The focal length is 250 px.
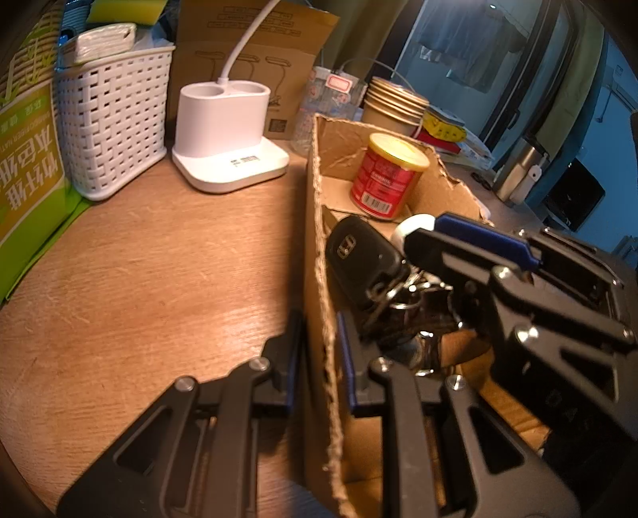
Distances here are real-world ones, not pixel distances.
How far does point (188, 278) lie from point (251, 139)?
0.156 meters

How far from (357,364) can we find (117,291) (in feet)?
0.448

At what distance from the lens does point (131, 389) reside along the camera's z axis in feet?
0.267

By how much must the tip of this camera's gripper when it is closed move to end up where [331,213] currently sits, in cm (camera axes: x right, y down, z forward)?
(1.2, -7.0, 6.2)

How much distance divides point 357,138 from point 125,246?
215mm

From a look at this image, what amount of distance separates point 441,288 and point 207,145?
0.208 meters

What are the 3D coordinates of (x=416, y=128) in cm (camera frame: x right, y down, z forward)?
(11.9, -15.4, 24.6)

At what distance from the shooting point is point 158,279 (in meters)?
0.125

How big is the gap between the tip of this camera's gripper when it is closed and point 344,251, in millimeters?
42

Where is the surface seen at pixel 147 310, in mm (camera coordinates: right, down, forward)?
(-93, 29, 110)

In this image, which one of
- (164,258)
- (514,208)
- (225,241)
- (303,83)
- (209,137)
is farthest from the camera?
(514,208)

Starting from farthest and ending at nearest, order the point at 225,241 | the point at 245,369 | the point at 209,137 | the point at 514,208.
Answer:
the point at 514,208 → the point at 209,137 → the point at 225,241 → the point at 245,369

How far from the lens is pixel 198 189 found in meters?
0.183

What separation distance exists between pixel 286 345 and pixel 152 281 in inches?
3.72

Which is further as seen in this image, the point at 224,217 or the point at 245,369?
the point at 224,217

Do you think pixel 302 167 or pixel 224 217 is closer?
pixel 224 217

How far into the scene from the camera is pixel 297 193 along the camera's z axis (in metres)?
0.215

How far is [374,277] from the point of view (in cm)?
11.3

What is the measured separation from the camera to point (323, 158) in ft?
0.737

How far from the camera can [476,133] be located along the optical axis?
102.9 cm

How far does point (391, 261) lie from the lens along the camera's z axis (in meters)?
0.110

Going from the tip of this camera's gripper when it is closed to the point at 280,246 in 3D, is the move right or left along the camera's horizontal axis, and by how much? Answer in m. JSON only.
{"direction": "left", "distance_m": 0.025}

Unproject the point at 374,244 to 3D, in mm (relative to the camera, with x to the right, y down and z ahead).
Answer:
(29, -7, 122)

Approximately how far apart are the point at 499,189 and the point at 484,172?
13.2 cm

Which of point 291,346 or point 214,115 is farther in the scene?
point 214,115

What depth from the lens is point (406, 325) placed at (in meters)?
0.097

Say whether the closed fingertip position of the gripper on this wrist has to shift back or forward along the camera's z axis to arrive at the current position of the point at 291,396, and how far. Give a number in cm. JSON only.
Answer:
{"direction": "back", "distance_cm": 6.3}
